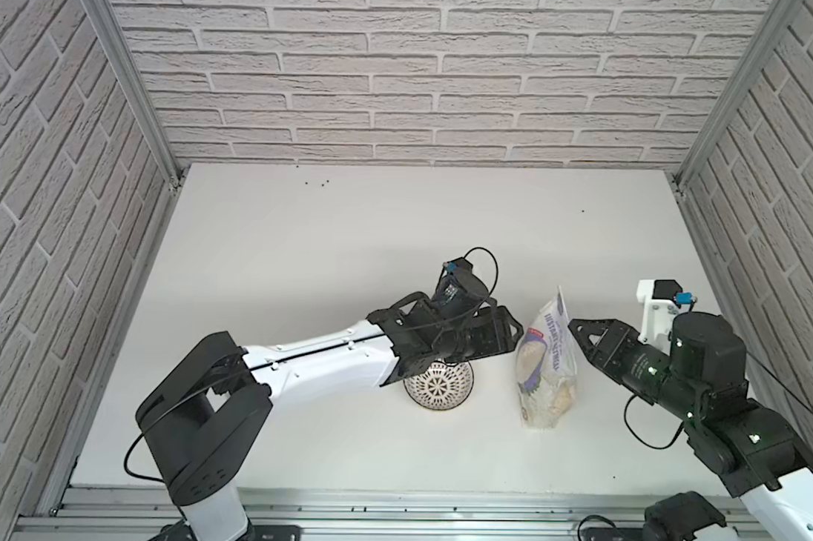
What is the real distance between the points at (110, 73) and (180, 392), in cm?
78.1
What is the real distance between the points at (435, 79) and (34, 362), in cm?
83.5
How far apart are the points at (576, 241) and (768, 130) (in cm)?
40.2
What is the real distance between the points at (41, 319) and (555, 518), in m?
0.833
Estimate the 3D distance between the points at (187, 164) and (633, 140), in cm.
101.1
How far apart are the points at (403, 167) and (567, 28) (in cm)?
45.4
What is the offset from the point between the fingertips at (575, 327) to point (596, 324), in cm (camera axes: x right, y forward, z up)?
1.2, -4.8, 1.4
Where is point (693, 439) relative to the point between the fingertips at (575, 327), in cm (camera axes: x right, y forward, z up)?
5.9, -19.6, -8.0
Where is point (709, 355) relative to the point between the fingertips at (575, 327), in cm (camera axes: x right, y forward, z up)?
6.6, -21.3, 1.2
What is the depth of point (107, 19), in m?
0.952
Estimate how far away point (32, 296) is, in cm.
79.2
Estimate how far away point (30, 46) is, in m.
0.786
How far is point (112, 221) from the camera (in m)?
1.015
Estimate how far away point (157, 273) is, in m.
1.084
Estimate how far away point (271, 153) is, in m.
1.217
